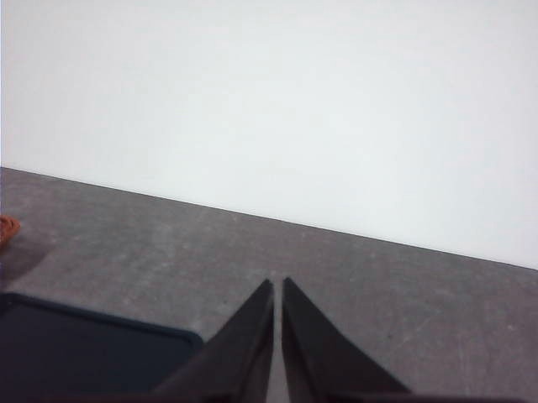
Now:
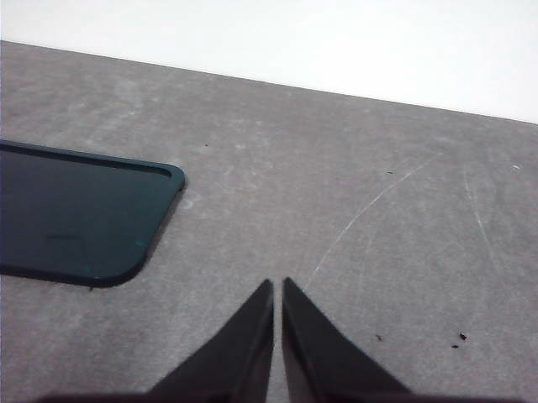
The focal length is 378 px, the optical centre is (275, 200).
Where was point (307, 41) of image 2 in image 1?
[320, 191]
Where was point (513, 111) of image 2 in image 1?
[512, 257]
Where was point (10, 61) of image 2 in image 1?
[67, 204]
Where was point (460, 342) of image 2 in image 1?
out of view
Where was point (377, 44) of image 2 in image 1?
[382, 196]
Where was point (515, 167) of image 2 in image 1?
[510, 328]
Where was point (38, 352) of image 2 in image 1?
out of view
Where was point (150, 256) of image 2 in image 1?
out of view
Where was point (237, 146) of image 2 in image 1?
hidden
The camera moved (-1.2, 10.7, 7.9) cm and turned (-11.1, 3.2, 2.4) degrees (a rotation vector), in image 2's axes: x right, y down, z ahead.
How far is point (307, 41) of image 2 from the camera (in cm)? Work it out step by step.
Same point in image 1: (320, 191)
Lens distortion: small
With the camera's turn undone = (320, 191) rotated by (11.1, -3.2, -2.4) degrees = (297, 115)
Disparity in y = 115 - 41 = 74 px
Pixels from centre = 115 - 200 = -85 px
Depth = (focal length * move down - pixels from centre * move ahead) / disparity = (378 * 10.7 - (-85) * 7.9) / 74 = (4044.6 - (-671.5)) / 74 = 4716.1 / 74 = 63.7 cm
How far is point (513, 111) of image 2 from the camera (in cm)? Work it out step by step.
Same point in image 1: (512, 257)
Lens distortion: small
With the camera's turn undone = (512, 257) rotated by (11.1, -3.2, -2.4) degrees = (482, 174)
Disparity in y = 174 - 111 = 63 px
Pixels from centre = 174 - 200 = -26 px
Depth = (focal length * move down - pixels from centre * move ahead) / disparity = (378 * 10.7 - (-26) * 7.9) / 63 = (4044.6 - (-205.4)) / 63 = 4250 / 63 = 67.5 cm
